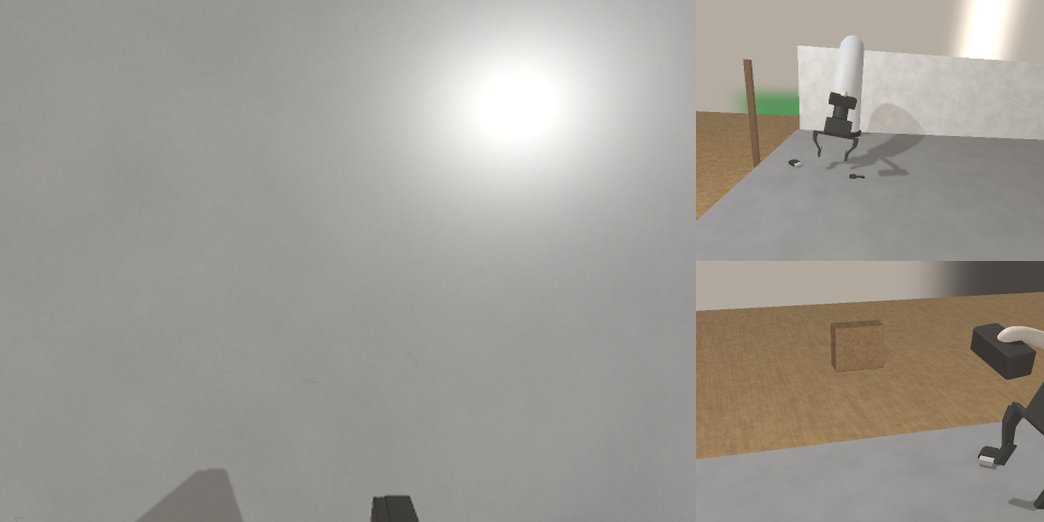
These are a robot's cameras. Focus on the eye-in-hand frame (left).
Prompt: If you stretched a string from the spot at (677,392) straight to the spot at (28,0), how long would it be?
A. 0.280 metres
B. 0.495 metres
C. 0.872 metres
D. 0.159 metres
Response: D

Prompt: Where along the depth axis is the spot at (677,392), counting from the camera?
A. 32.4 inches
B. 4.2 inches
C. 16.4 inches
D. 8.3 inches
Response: D

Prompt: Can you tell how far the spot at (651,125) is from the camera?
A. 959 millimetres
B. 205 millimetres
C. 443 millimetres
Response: B

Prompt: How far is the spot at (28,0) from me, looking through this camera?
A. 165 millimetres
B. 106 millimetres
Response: A

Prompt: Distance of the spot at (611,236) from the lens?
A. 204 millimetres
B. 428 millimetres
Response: A

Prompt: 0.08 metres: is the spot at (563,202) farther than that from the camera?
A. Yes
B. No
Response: A

